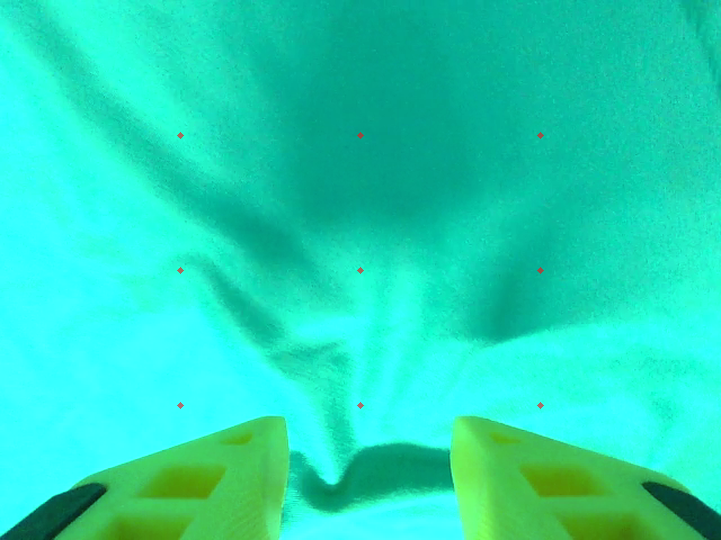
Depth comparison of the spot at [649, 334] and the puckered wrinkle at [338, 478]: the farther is the puckered wrinkle at [338, 478].
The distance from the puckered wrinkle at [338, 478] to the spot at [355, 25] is 12.1 cm.
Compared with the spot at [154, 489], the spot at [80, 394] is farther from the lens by 6.5 cm.
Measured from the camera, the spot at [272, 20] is 8.6 cm away.
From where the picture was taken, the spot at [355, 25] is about 8.5 cm away.
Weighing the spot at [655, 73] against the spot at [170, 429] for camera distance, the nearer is the spot at [655, 73].
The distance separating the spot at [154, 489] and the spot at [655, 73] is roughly 11.4 cm.
